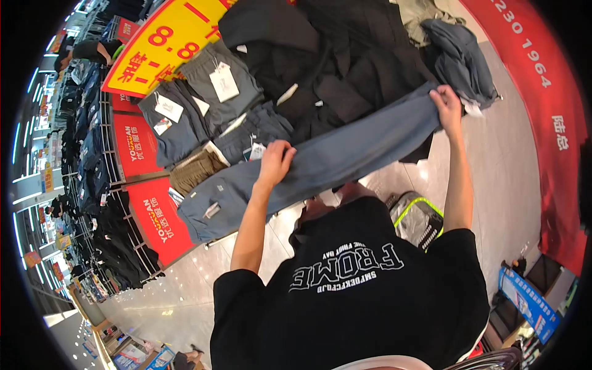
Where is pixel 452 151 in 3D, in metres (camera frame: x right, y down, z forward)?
(0.354, -0.082, 0.342)

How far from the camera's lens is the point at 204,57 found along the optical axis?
1.674 ft

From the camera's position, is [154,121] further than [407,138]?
Yes

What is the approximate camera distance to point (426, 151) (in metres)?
0.47

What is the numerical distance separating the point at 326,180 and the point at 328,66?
35.7cm

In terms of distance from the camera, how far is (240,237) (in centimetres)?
41.3

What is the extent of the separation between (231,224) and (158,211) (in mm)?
1099

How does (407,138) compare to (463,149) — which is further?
(407,138)

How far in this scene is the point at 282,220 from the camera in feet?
5.07

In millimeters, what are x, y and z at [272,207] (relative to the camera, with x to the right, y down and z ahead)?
(-97, 66, 596)

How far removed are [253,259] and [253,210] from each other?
118mm

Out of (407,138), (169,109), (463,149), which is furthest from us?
(169,109)

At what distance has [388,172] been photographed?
4.182 ft

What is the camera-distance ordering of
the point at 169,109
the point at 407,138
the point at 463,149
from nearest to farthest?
1. the point at 463,149
2. the point at 407,138
3. the point at 169,109

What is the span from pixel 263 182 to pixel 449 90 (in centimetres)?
52.7

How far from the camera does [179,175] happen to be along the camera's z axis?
0.54 meters

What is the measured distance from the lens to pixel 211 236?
63.6cm

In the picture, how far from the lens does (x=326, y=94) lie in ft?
1.65

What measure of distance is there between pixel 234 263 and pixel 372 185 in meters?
1.20

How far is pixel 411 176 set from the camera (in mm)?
1268

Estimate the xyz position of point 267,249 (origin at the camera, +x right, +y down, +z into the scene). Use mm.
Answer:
(-307, 544, 1539)

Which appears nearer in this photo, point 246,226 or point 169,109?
point 246,226

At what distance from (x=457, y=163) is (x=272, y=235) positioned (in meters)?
1.44
